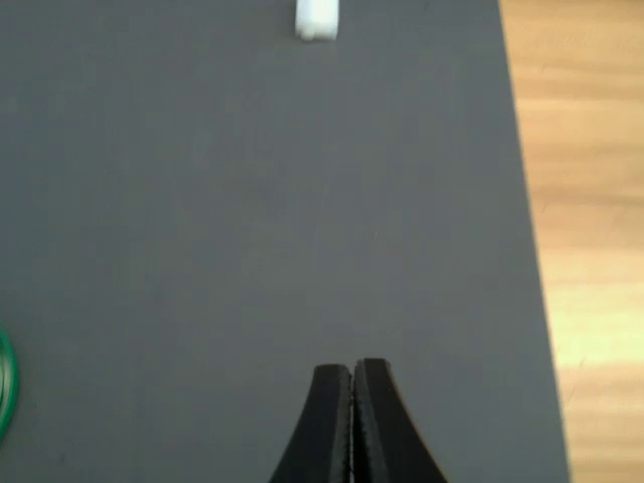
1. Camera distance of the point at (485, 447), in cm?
27.3
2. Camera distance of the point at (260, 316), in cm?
29.1
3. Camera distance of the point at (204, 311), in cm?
29.1
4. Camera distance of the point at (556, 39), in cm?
36.4
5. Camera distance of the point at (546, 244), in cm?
31.5
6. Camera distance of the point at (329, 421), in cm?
13.9
